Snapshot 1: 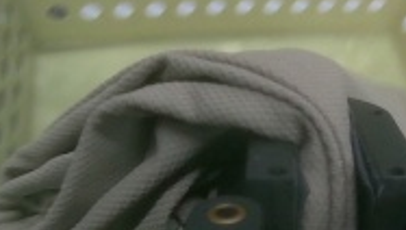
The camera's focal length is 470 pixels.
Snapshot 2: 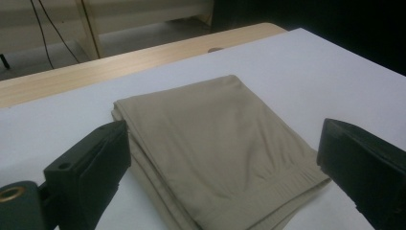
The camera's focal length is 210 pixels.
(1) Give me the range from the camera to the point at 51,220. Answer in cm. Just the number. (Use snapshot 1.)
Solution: 10.7
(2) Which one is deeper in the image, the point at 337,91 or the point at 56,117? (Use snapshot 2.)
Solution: point at 337,91
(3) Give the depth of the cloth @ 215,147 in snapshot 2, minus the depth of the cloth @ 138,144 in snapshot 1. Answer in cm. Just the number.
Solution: 10.6
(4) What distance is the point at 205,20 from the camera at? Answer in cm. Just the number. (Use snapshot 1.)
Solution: 24.4
